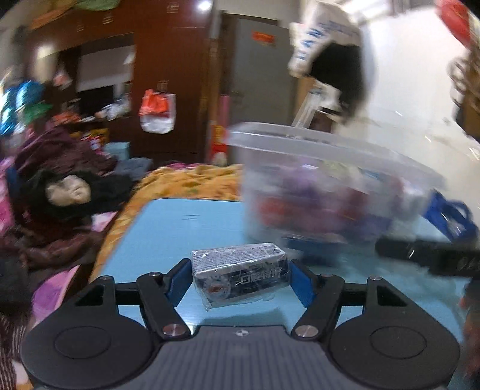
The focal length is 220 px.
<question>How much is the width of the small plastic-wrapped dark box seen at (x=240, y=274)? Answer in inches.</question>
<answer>1.5</answer>
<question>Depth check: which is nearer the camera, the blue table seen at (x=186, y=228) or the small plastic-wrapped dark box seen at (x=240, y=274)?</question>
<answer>small plastic-wrapped dark box</answer>
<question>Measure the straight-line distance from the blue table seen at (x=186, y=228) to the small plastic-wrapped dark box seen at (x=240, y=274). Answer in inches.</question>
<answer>6.7</answer>
